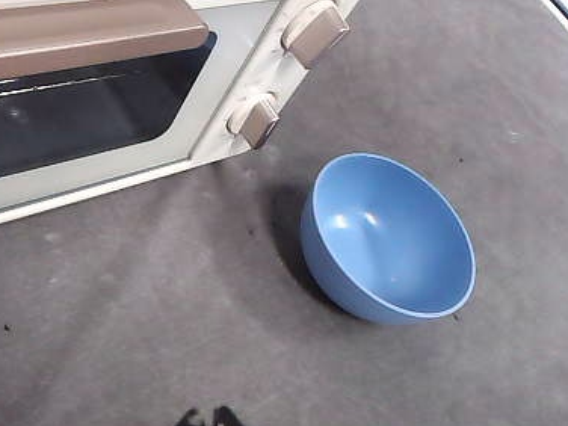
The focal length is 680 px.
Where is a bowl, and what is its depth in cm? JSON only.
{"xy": [387, 248], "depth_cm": 53.8}
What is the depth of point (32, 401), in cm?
37.5
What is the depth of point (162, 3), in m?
0.287
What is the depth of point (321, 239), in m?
0.451
